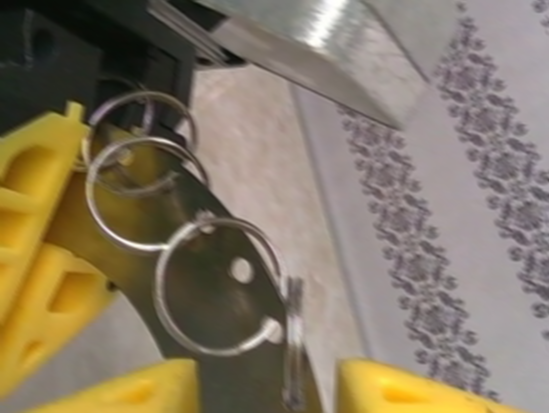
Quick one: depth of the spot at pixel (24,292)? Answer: 13.8 cm
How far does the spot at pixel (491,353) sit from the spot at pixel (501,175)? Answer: 18.2 cm
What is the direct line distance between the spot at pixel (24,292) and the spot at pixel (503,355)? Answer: 61.4 cm
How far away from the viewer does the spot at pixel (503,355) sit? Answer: 67.4 cm
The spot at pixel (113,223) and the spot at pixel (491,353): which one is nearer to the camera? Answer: the spot at pixel (113,223)
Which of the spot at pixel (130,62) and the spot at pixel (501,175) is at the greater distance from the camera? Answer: the spot at pixel (501,175)
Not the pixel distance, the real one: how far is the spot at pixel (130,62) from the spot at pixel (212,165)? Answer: 52.0 cm
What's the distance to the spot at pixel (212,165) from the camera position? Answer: 66.1 cm
